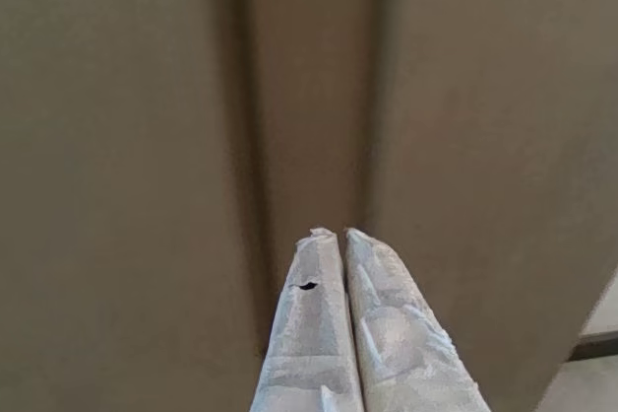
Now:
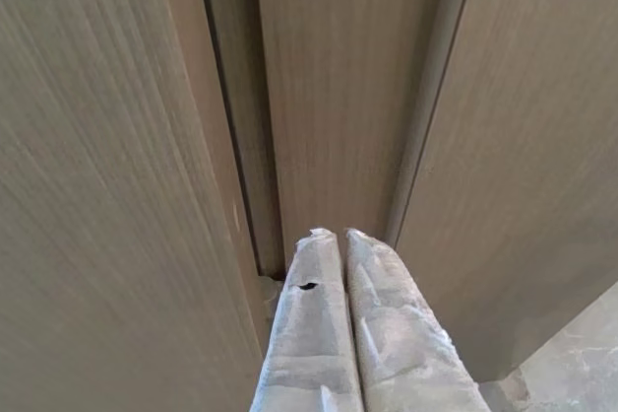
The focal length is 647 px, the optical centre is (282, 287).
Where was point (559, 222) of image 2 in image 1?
[500, 292]
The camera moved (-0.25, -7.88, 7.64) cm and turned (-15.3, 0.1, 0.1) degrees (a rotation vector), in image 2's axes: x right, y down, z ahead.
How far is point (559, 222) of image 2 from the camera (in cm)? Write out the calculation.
Match in image 1: (500, 292)
Lens distortion: small
Corrected for the turn = (500, 292) rotated by (15.3, -0.1, -0.1) degrees = (506, 115)
Shift in y = 115 - 222 = -107 px
Pixels from centre = 115 - 287 = -172 px
Depth = (focal length · move down - pixels from centre · move ahead) / shift = (647 · (-7.88) - (-172) · 7.64) / (-107) = (-5098.36 - (-1314.08)) / (-107) = -3784.28 / (-107) = 35.4 cm
